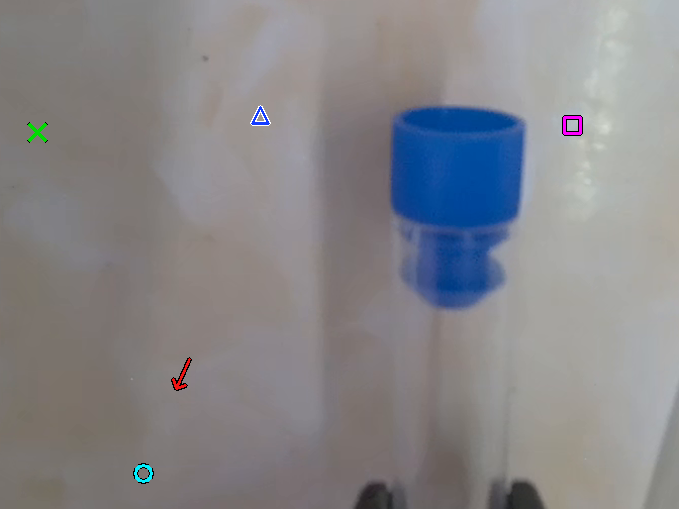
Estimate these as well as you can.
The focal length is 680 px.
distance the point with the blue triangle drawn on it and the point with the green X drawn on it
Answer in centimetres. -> Estimated: 3.5 cm.
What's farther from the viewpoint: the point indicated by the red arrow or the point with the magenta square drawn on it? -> Farther: the point indicated by the red arrow
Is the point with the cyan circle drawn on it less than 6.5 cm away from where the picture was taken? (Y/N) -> N
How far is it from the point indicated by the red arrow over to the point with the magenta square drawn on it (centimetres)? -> Close to 7.4 cm.
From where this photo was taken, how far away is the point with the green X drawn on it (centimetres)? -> About 11.1 cm.
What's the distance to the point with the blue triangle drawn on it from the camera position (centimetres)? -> Looks like 10.2 cm.
